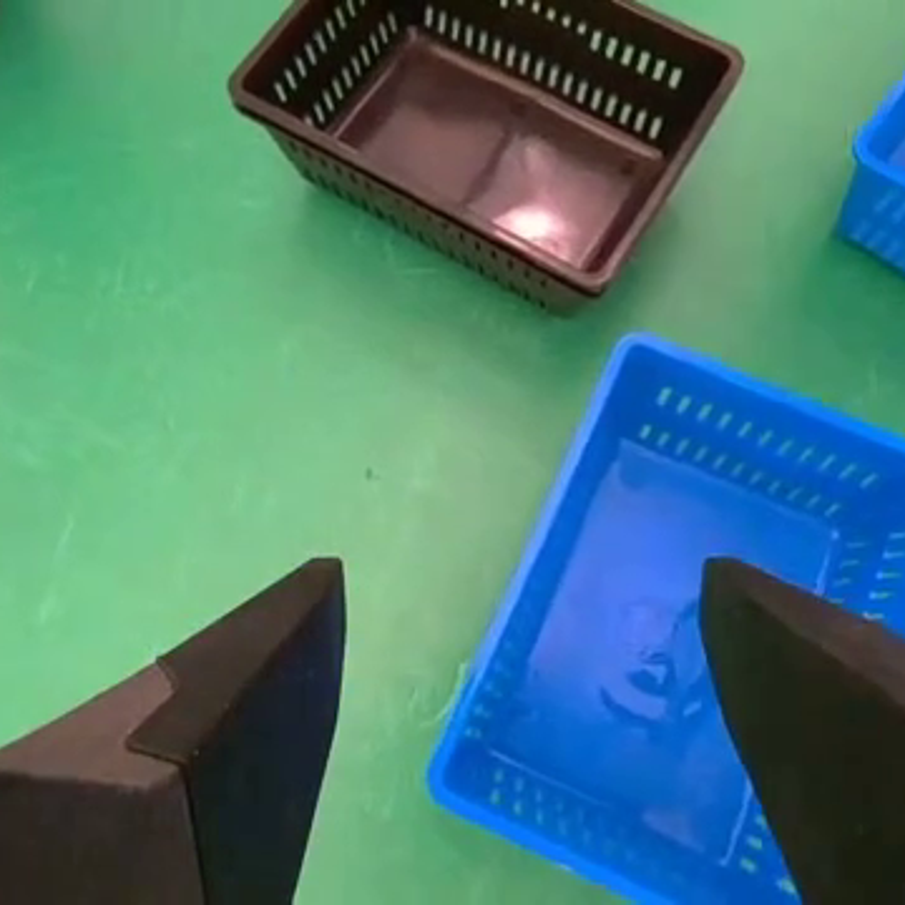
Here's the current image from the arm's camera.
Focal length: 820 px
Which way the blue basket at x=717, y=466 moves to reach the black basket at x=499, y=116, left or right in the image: left.
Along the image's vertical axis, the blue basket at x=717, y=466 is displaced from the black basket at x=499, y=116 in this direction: down.
